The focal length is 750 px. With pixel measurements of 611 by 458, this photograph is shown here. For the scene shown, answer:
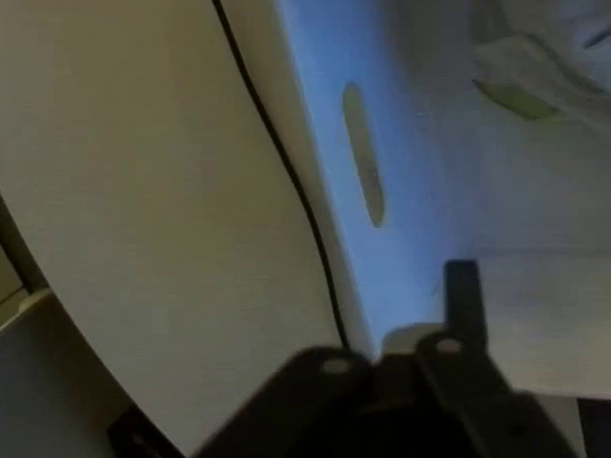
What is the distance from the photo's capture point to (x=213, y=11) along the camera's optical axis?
62.2 cm

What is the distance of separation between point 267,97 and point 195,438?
1.557 feet

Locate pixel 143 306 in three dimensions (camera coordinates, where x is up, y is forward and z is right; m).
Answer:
(-0.082, 0.848, -0.168)

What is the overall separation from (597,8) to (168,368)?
2.129 ft

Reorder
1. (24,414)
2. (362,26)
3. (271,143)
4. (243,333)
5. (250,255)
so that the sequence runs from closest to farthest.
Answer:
(362,26), (271,143), (250,255), (243,333), (24,414)

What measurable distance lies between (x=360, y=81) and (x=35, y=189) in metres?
0.477

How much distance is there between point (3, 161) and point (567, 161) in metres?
0.573

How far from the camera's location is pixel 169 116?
0.698 meters

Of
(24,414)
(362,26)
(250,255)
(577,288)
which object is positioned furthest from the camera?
(24,414)

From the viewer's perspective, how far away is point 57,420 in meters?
1.039

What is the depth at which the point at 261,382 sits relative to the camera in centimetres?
83.3

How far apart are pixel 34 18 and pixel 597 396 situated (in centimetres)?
56.8

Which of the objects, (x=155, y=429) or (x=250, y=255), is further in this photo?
(x=155, y=429)

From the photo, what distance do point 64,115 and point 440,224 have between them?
15.35 inches

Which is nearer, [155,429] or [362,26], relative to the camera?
[362,26]

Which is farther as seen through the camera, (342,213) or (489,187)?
(489,187)

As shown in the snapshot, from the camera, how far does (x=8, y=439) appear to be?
1004mm

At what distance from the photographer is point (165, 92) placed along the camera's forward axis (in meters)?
0.686

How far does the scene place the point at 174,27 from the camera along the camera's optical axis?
0.646m

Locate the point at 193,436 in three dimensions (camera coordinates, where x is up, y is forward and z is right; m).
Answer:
(-0.246, 0.937, -0.128)

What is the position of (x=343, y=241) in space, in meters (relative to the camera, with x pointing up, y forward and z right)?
(-0.008, 0.470, 0.024)

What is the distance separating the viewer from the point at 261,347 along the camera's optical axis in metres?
0.804

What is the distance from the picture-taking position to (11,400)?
1.003 m
